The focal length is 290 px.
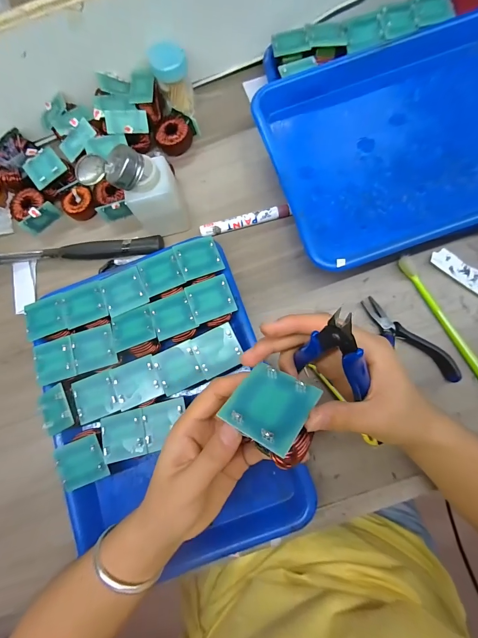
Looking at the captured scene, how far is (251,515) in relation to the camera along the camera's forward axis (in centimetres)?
29.6

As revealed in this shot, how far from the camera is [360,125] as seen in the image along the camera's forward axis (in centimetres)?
36.0

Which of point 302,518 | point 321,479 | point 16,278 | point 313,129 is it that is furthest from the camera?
point 16,278

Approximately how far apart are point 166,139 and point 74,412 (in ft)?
1.175

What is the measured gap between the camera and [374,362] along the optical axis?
0.174m

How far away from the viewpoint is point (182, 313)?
313mm

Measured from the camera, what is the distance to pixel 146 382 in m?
0.300

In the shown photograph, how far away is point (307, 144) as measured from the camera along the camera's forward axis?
1.162 feet

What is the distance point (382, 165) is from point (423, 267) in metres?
0.131

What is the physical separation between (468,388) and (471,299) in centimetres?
10.1

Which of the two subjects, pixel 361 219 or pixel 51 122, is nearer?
pixel 361 219

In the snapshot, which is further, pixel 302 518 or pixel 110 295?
pixel 110 295

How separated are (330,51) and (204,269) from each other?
1.100 feet

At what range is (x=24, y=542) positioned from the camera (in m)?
0.352

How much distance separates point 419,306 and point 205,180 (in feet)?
1.044

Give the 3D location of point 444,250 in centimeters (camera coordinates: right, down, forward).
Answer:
(24.6, -8.2, 34.5)

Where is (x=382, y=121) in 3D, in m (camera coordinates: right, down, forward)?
(0.179, -0.245, 0.358)

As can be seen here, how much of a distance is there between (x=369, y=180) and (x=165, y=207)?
242mm

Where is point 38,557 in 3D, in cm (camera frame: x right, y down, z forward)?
(-25.1, 29.8, 36.0)

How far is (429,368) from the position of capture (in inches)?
12.74

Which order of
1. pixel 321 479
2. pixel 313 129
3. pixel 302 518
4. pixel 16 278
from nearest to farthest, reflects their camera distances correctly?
1. pixel 302 518
2. pixel 321 479
3. pixel 313 129
4. pixel 16 278

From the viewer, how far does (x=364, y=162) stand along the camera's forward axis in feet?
1.139

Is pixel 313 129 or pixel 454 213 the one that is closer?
pixel 454 213
